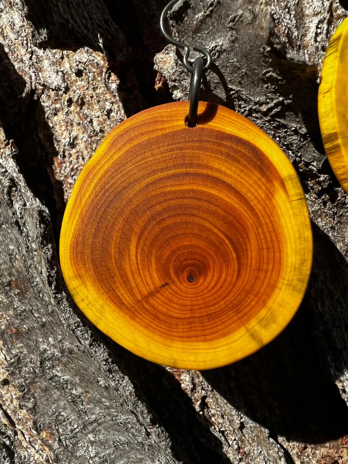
the wooden slice pendant at (188, 237) distance from lens	66 mm.
point (209, 269) distance from lens	66 mm.
point (85, 348) distance from lens	81 mm.
point (35, 320) distance from lens	82 mm.
the black metal jump ring at (195, 92) distance from lens	64 mm.
